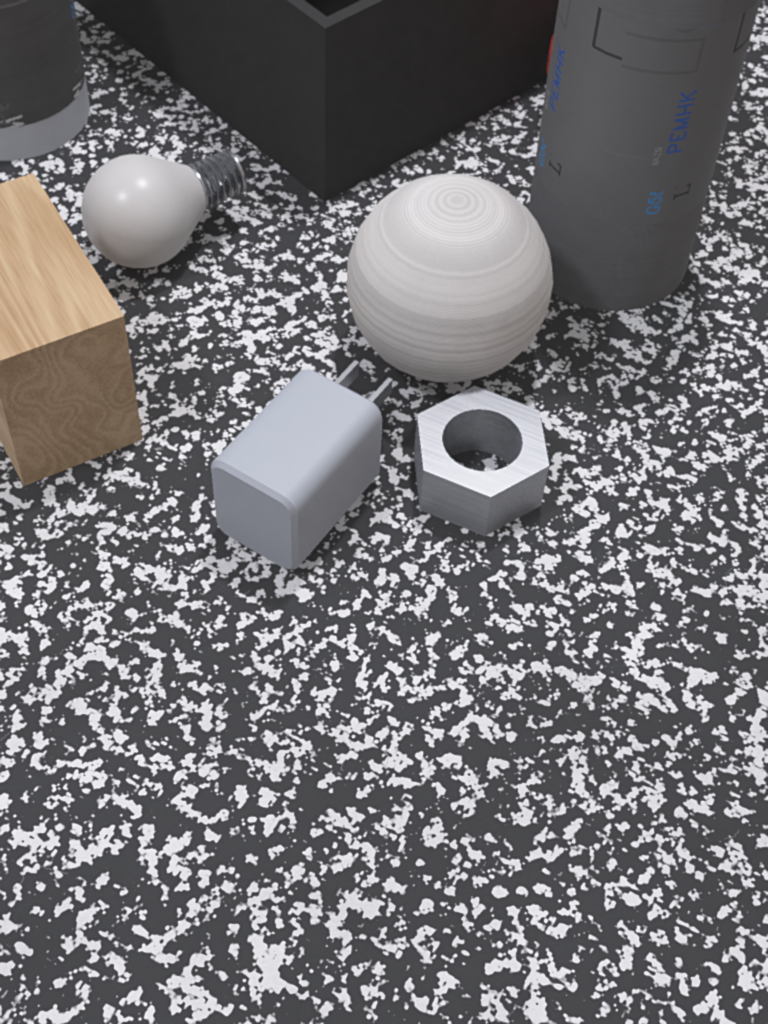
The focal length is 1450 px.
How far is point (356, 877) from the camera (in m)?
0.382
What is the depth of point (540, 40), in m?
0.569
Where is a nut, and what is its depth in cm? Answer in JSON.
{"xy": [488, 433], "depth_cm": 46.3}
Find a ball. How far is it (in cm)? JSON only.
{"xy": [449, 278], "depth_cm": 43.7}
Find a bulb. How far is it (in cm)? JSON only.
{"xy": [154, 204], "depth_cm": 48.8}
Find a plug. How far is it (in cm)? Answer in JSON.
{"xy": [299, 465], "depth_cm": 41.9}
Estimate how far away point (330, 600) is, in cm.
43.4
